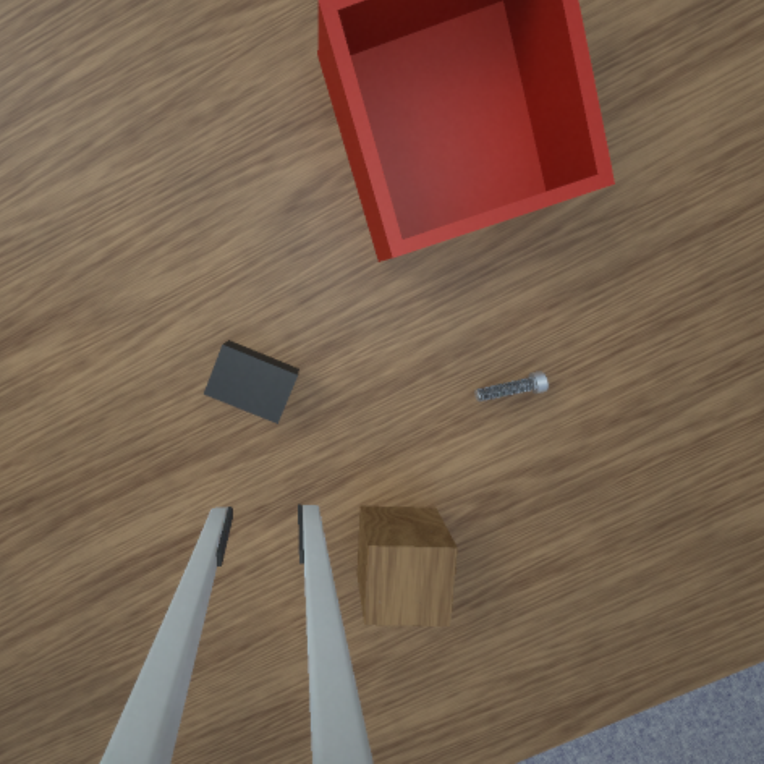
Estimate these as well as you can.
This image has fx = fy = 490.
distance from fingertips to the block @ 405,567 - 128 mm
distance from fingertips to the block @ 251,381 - 113 mm
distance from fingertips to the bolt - 179 mm
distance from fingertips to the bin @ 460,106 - 228 mm
